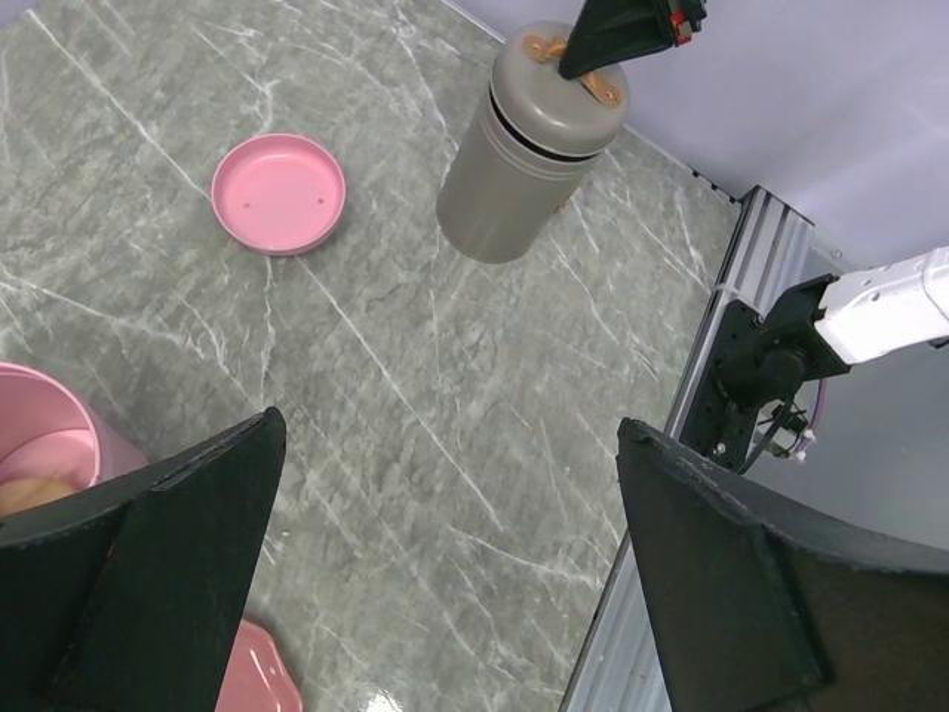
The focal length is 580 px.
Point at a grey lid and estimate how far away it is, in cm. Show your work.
Pixel: (552, 110)
Endpoints: (505, 45), (614, 137)
Apparent size = √((614 − 505)² + (137 − 45)²) = 143 px
Real size ≈ 10.3 cm
Depth = focal length × real size / apparent size = 580 × 10.3 / 143 = 41.8 cm
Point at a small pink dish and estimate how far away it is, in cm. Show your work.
Pixel: (278, 186)
Endpoints: (211, 195), (344, 195)
Apparent size = 344 − 211 = 133 px
Real size ≈ 11.2 cm
Depth = focal length × real size / apparent size = 580 × 11.2 / 133 = 48.8 cm
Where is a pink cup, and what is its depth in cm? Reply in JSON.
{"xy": [51, 433], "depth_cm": 40.2}
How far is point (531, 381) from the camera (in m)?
0.545
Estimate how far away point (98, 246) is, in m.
0.464
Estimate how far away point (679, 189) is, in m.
0.700
